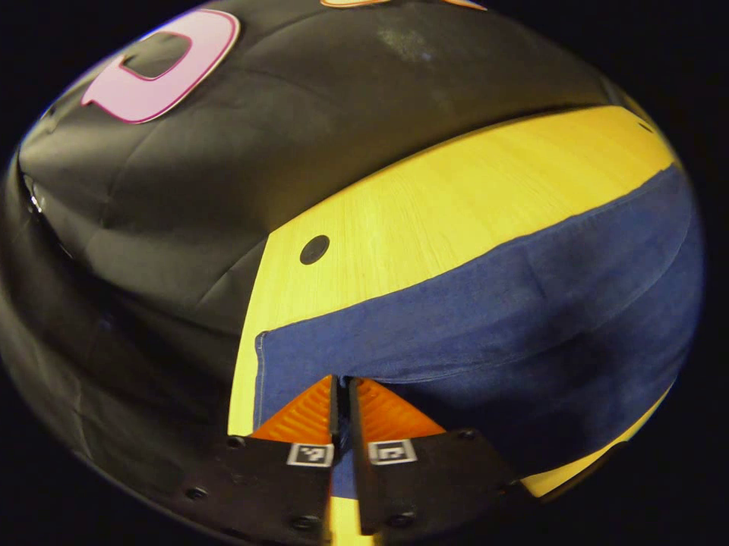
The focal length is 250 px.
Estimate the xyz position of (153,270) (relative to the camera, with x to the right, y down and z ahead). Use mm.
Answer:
(-502, -11, 418)

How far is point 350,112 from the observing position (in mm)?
271

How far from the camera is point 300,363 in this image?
0.719 feet

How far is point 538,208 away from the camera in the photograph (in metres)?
0.195

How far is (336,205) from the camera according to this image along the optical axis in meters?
0.396

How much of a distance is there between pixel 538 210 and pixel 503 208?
0.041 metres

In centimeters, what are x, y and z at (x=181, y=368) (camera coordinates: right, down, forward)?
(-47.1, 28.7, 45.5)

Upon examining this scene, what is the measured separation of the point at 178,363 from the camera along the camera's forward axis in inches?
17.99

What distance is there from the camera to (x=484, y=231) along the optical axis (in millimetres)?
219

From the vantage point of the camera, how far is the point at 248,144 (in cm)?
28.2

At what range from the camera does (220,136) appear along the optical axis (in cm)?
25.4

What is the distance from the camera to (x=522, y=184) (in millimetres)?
221

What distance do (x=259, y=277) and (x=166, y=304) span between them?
37.0 centimetres

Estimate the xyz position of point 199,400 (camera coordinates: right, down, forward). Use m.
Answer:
(-0.415, 0.376, 0.433)

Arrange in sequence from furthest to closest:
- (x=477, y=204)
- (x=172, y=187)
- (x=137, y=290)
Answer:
(x=137, y=290) > (x=172, y=187) > (x=477, y=204)

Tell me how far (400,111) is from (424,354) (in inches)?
13.84

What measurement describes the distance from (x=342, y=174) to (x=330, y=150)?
0.182 feet

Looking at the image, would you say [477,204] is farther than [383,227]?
No

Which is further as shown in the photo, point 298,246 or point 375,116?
point 298,246

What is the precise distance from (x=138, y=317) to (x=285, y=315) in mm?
485

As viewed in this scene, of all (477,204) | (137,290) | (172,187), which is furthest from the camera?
(137,290)

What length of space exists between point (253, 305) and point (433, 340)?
0.298m
